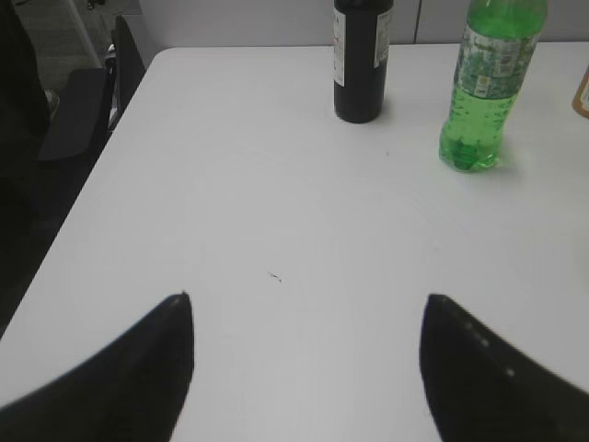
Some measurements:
tool-frame move to the green bottle @ column 503, row 28: 154 mm right, then 79 mm up, then 273 mm forward
L/R of the wine bottle @ column 361, row 20 w.r.t. gripper: Right
the wine bottle @ column 361, row 20 depth along approach from the fingertips: 373 mm
